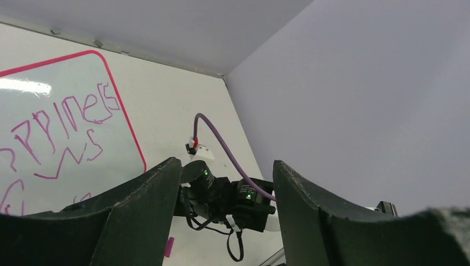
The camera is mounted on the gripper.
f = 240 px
**Estimate the distance between the fingertips and the whiteboard at x=69, y=145. (Unit: cm) A rough figure will do.**
roughly 35 cm

